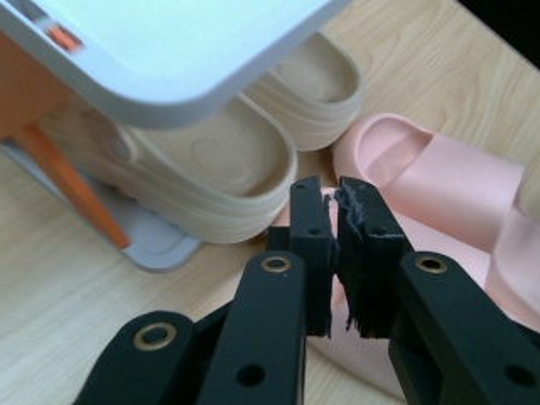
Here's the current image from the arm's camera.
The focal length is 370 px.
How far back from the lens is the spot at pixel column 49, row 154? A rough figure will do. Reply in plain English. 19 cm, roughly.
The small rack @ column 164, row 41 or the spot at pixel column 58, row 253: which one is nearer the camera? Reply in plain English. the small rack @ column 164, row 41
The spot at pixel column 405, row 351 is how far from the camera? A rough figure will do. Reply in plain English. That's 8 cm.
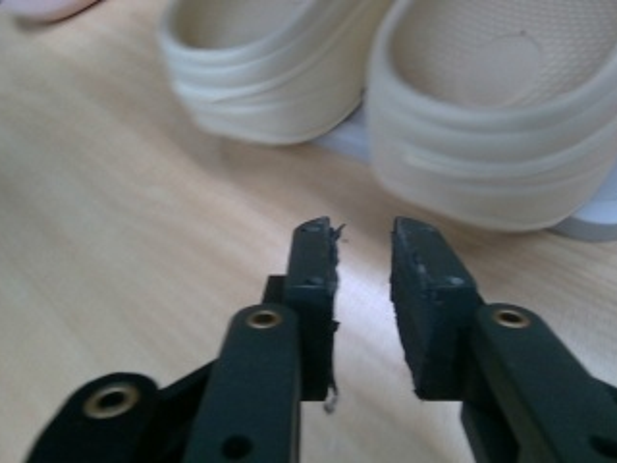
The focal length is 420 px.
How far back from the lens is the cream slippers @ column 423, row 107? A rough figure will do. Reply in plain English. 11 cm, roughly.
The spot at pixel column 427, row 406 or the spot at pixel column 446, row 278: which one is nearer the camera? Reply in plain English. the spot at pixel column 446, row 278
The spot at pixel column 596, row 288 is how far from the camera? A rough figure will do. Reply in plain English. That's 14 cm.
